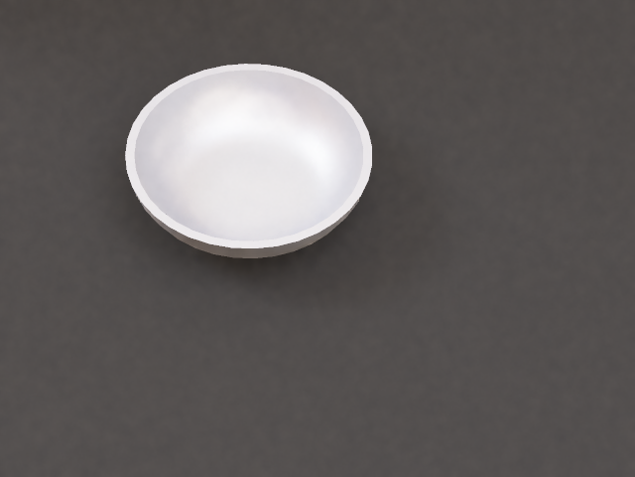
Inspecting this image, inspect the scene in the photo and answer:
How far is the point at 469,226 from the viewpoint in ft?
1.744

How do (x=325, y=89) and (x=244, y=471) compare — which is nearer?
(x=244, y=471)

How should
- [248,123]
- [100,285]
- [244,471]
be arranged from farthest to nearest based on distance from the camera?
[248,123], [100,285], [244,471]

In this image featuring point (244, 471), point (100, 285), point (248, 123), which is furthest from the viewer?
point (248, 123)

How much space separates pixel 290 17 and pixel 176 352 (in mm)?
160

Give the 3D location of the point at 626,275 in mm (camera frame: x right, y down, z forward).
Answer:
(104, 13, 520)

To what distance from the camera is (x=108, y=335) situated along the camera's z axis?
499 mm

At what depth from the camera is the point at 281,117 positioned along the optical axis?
0.548 meters

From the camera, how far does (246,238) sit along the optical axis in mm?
520

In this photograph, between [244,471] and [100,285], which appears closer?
[244,471]

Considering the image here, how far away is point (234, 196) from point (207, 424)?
89 millimetres

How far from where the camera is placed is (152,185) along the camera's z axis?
0.523 m

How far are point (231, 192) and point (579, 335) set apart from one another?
0.128 meters

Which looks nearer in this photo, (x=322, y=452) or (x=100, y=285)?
(x=322, y=452)

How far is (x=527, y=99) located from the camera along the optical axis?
22.44 inches

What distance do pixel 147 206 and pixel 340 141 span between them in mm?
75

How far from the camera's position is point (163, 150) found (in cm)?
53.4

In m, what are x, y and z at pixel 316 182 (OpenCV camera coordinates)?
(-0.001, -0.019, 0.536)

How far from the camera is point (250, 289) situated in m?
0.512

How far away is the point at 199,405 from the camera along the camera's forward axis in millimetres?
483

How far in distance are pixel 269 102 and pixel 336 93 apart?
0.026 m

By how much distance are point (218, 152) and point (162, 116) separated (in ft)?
0.080

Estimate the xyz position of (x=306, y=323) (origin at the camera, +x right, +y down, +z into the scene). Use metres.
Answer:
(-0.004, 0.028, 0.504)
